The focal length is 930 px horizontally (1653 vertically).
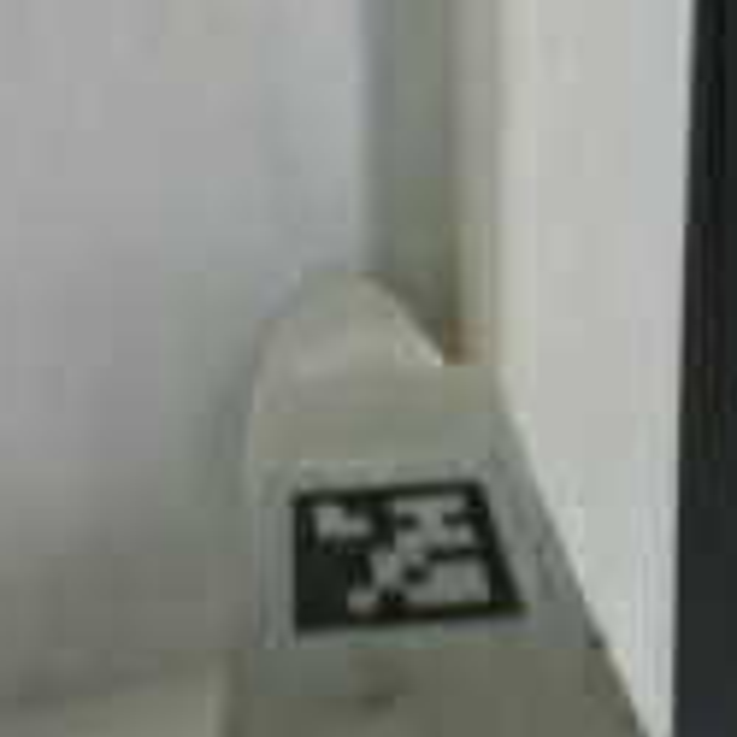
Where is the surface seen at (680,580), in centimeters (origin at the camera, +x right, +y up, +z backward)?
(5.7, -2.2, -17.1)

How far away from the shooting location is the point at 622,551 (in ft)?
0.446

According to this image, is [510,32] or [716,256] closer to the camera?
[510,32]

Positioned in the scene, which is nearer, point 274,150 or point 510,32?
point 510,32

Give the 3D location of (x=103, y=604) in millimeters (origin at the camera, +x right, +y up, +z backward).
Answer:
(-44, -22, -152)

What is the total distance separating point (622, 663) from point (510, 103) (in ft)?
0.163

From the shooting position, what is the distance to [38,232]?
0.144 meters

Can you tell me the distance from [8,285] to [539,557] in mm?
96

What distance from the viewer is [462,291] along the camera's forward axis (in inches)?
5.98

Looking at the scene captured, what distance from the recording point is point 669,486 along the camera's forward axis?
136mm

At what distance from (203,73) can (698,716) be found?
0.366 feet

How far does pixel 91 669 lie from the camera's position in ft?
0.500

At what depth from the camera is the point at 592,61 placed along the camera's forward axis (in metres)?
0.128

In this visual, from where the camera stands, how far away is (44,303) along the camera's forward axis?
146 millimetres

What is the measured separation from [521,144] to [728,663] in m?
0.082

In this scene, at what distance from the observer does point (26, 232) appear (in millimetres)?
144
